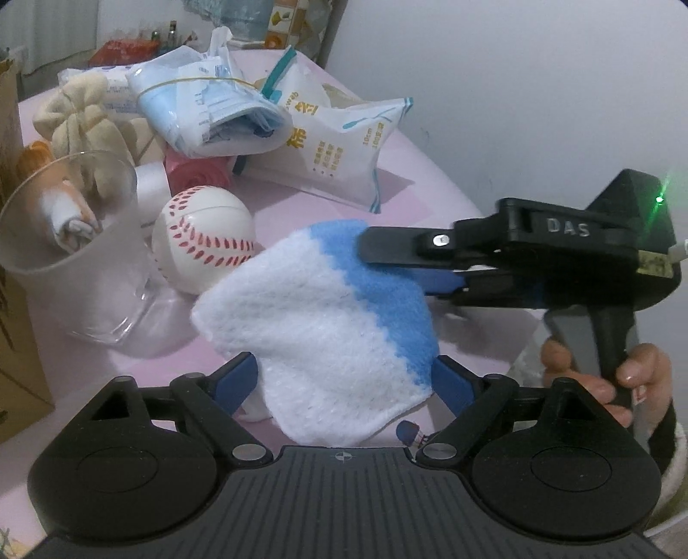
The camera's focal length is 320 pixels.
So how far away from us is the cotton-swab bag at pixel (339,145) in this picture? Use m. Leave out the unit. 0.221
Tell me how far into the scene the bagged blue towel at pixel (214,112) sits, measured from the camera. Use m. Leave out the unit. 0.156
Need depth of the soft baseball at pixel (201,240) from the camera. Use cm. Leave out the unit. 13.4
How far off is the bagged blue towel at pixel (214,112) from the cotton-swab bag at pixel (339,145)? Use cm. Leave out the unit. 9.6
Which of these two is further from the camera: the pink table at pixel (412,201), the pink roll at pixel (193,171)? pink table
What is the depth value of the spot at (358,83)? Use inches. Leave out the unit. 35.6
